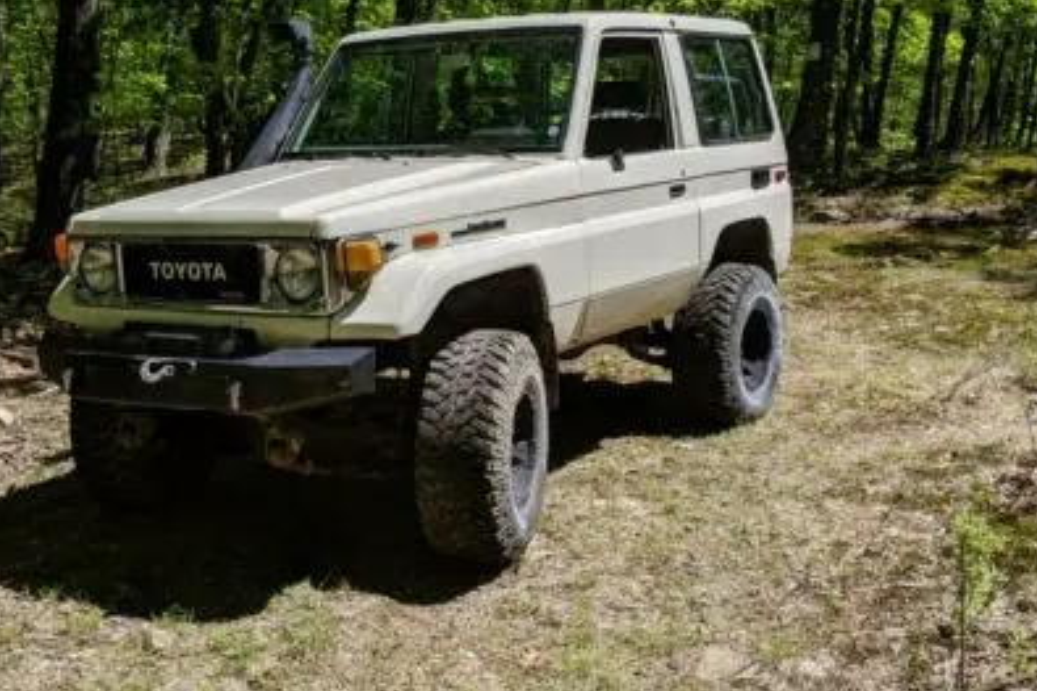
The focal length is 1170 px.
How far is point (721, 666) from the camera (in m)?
4.029
